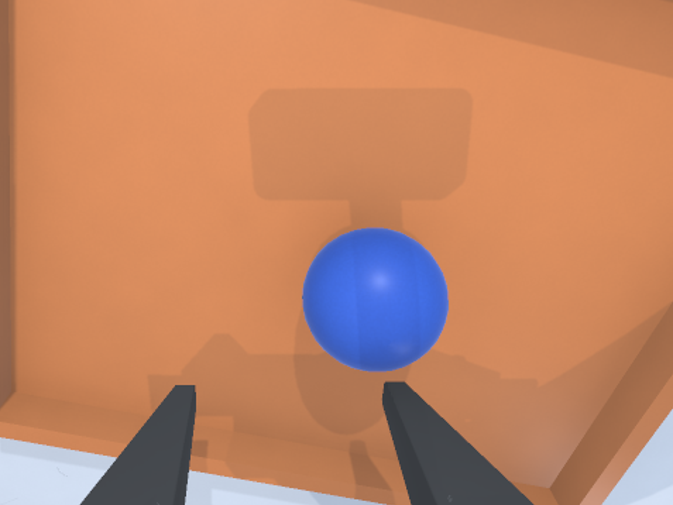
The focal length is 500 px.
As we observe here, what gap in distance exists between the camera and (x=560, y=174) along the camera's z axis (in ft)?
0.502

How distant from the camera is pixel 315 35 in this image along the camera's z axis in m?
0.128

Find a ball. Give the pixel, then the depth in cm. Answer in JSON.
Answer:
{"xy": [376, 299], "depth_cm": 12.3}

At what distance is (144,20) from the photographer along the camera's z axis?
4.78 inches

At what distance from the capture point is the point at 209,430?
0.185 metres

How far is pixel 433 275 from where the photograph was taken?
0.131 meters

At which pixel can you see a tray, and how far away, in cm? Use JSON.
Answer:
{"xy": [380, 95], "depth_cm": 13.7}

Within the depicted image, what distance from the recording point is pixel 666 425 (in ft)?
0.680

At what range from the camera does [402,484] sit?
0.631ft
